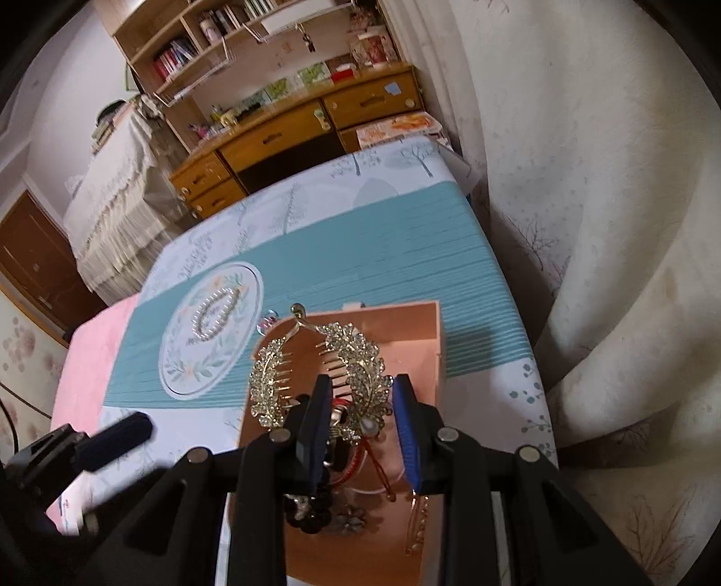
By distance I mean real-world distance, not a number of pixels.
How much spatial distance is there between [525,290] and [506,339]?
0.311 meters

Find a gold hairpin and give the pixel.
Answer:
(417,523)

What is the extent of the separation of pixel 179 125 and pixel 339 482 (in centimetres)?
170.1

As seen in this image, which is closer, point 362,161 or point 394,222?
point 394,222

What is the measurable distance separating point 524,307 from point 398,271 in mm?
338

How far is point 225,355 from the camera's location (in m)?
0.272

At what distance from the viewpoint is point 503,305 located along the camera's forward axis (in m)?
0.195

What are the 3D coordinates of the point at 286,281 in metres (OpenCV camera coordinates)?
(-0.085, -0.032, 0.300)

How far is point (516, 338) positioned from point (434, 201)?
0.184 meters

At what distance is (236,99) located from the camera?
1103 millimetres

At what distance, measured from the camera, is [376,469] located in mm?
156

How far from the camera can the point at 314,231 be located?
33.4 centimetres

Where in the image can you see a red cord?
(376, 464)

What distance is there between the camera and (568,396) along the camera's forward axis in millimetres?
163

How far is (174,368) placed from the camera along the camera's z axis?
296 mm

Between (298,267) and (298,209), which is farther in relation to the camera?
(298,209)

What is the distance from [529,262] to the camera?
377mm

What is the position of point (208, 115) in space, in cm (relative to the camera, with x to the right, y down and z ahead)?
(-91.5, -116.3, 114.1)

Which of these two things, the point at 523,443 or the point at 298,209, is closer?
the point at 523,443

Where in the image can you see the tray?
(428,325)
